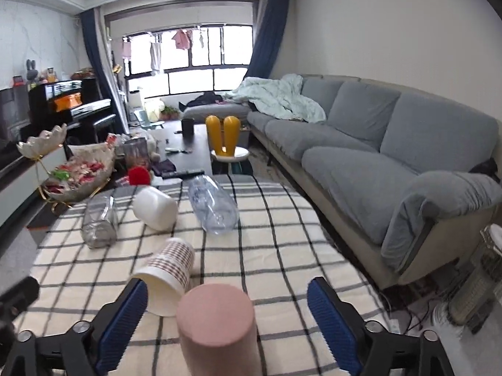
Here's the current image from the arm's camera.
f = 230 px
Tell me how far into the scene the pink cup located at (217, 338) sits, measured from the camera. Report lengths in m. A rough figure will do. Estimated at 0.14 metres.
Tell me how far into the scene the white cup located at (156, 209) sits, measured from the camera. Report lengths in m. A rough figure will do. Estimated at 0.38 metres.
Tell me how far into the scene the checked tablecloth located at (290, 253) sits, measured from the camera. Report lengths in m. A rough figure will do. Estimated at 0.35 metres.
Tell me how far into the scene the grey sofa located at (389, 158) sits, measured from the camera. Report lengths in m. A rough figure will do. Estimated at 1.06 metres.
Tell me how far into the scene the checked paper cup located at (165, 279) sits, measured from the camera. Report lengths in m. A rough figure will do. Estimated at 0.23 metres.
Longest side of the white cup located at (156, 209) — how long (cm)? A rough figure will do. Approximately 9 centimetres.
